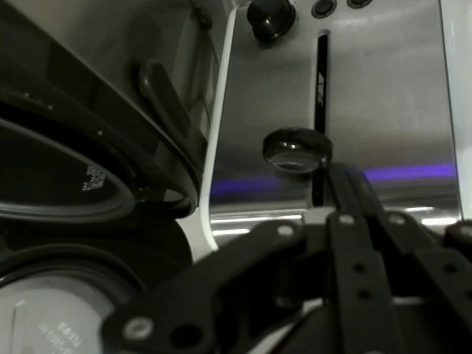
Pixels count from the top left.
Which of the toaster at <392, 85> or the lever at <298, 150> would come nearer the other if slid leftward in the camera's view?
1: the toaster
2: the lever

1

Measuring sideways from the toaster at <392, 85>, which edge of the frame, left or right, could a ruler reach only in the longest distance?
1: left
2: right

1

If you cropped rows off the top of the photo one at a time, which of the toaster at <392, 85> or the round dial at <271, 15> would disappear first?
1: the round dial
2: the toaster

1

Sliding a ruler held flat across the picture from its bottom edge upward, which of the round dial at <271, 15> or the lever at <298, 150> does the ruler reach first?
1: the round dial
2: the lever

2

